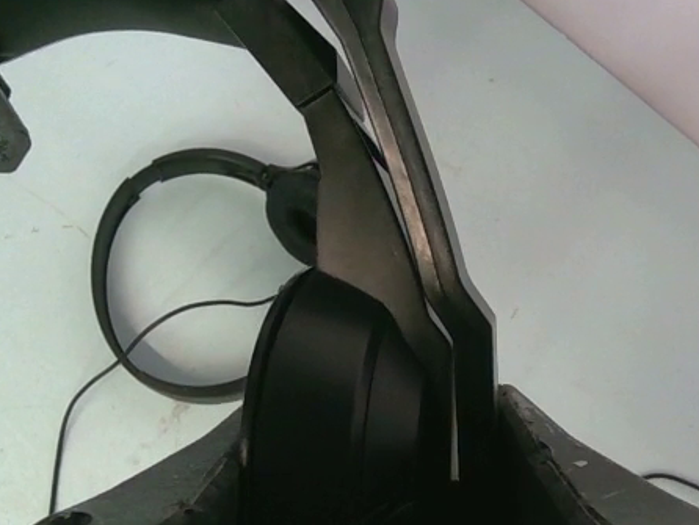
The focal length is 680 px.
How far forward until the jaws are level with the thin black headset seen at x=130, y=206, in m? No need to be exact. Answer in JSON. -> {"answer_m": 0.25}
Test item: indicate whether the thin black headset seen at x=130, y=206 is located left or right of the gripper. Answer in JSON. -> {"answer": "left"}
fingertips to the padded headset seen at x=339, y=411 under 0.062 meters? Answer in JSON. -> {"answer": true}
